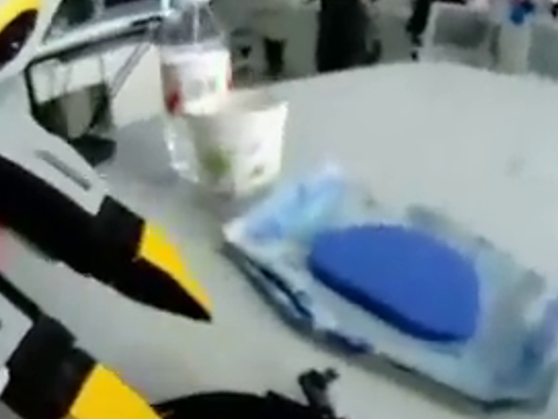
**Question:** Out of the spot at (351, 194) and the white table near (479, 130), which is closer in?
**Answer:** The spot at (351, 194).

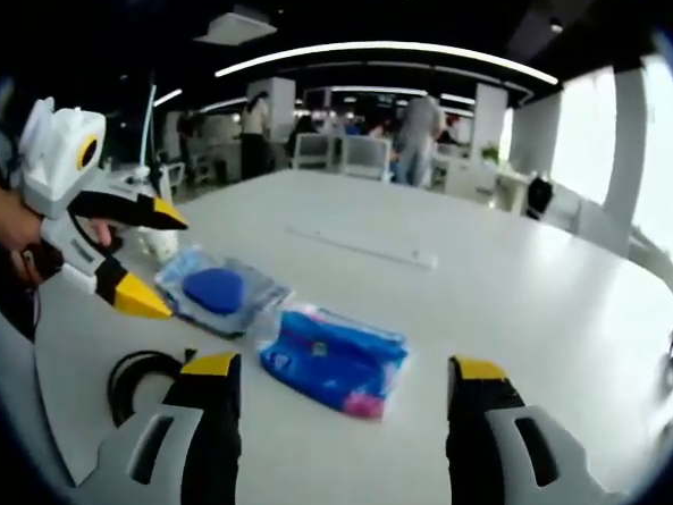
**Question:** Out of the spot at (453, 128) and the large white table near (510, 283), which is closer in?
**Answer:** The large white table near (510, 283).

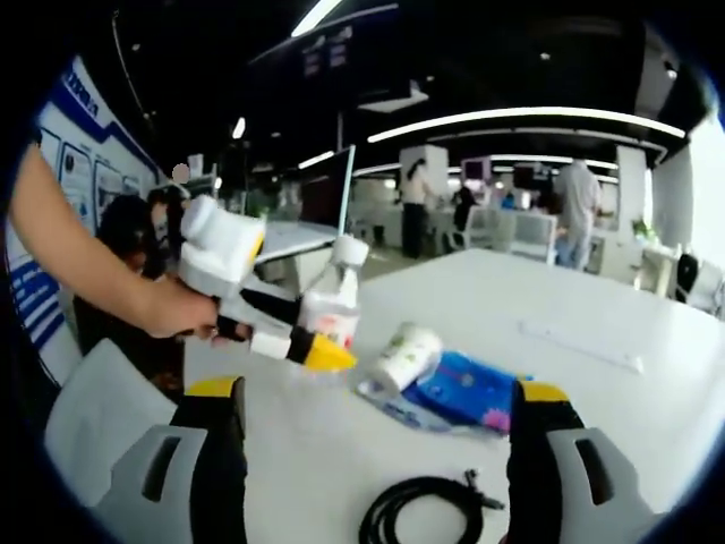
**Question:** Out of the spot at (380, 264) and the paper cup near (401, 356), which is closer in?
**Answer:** The paper cup near (401, 356).

